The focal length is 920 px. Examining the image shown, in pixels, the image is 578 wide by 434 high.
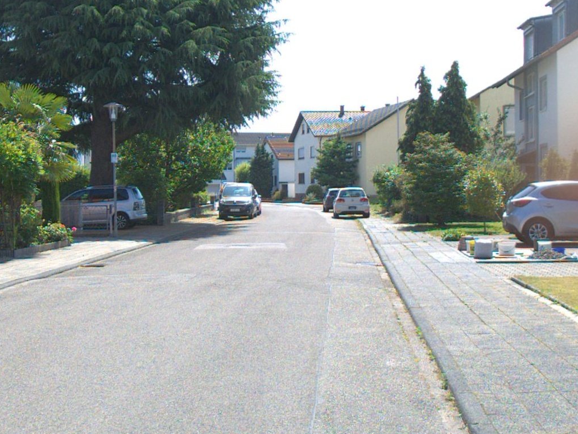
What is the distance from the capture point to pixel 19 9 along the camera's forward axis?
3218 centimetres

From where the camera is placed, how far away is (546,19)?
147ft

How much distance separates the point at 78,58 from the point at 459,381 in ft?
84.1

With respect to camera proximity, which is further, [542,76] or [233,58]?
[542,76]

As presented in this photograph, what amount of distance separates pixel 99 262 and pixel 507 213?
1015cm

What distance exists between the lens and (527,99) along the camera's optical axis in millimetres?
43987

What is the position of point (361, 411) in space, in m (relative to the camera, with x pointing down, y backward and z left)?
(1.32, -6.69, -0.51)

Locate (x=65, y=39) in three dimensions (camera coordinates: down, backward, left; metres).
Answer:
(-5.82, -30.89, 7.66)

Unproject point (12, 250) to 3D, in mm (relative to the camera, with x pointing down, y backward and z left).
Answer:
(737, -20650, 6341)

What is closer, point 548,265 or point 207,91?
point 548,265

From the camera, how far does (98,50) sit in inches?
1240

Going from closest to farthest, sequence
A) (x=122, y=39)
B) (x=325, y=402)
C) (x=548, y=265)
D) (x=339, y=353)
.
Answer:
(x=325, y=402), (x=339, y=353), (x=548, y=265), (x=122, y=39)

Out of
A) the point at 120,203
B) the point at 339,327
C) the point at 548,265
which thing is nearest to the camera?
the point at 339,327

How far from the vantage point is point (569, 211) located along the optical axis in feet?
74.0

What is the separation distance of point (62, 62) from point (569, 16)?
2101 centimetres

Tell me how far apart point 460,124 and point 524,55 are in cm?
530

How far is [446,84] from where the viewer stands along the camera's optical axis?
168 feet

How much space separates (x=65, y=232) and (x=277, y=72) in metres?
18.4

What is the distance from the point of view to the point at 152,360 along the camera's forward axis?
8.17 metres

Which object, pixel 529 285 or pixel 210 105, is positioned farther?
pixel 210 105

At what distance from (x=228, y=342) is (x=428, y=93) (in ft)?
142

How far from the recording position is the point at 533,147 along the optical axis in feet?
139

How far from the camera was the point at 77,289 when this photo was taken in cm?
1443
